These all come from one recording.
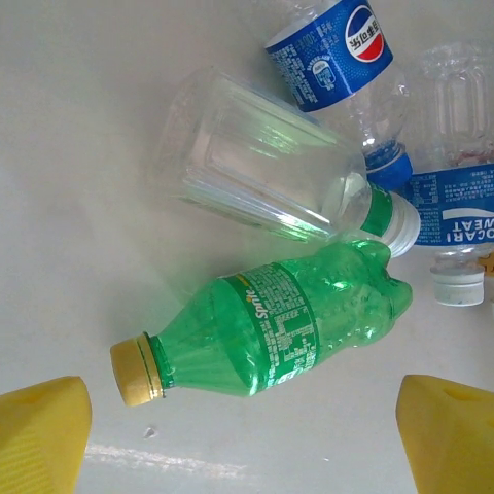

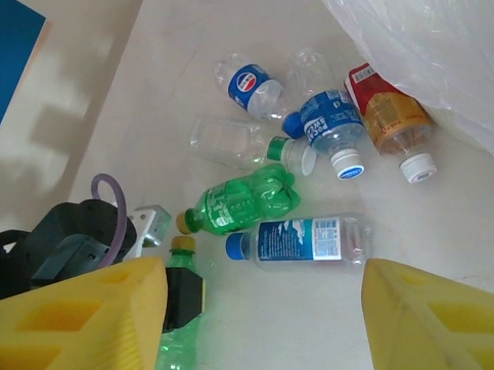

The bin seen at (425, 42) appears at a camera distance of 17 cm.
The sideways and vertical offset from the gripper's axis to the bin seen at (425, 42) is 7 cm to the right and 3 cm up.
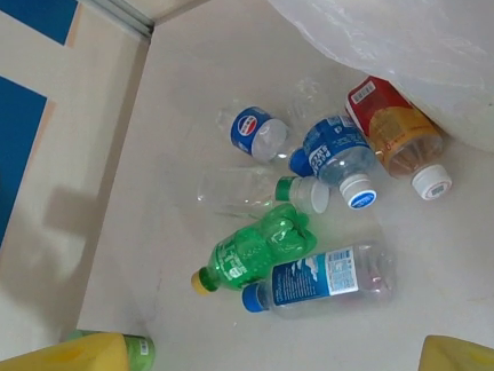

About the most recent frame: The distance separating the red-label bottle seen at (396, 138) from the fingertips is 34 cm.
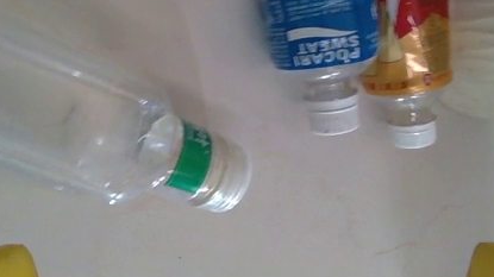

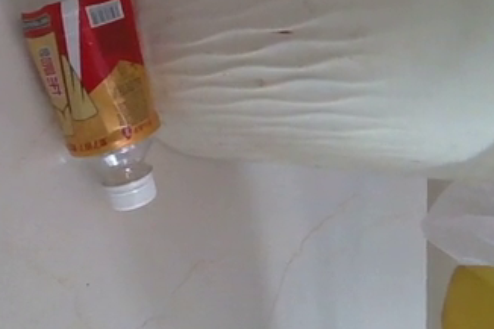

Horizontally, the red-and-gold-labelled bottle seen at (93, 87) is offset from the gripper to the left.
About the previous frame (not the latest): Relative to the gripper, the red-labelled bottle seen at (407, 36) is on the right.
